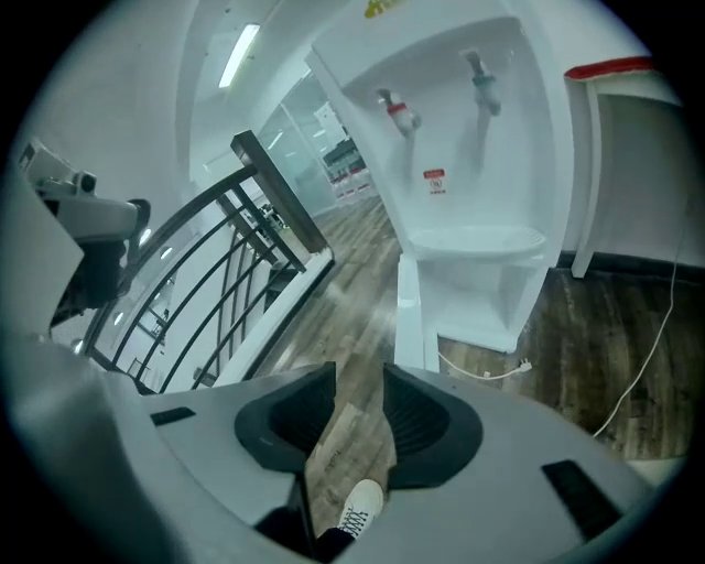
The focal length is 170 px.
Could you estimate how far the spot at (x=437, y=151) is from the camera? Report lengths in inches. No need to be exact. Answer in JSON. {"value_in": 8}
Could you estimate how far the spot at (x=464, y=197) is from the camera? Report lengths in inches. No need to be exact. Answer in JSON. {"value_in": 9}
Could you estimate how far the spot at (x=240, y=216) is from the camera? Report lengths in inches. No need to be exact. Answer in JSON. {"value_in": 81}
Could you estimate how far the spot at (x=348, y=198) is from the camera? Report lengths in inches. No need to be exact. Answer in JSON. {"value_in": 113}
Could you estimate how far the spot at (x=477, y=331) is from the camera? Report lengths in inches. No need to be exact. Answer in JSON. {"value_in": 19}
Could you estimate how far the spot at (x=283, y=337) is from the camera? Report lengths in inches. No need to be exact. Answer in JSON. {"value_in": 43}
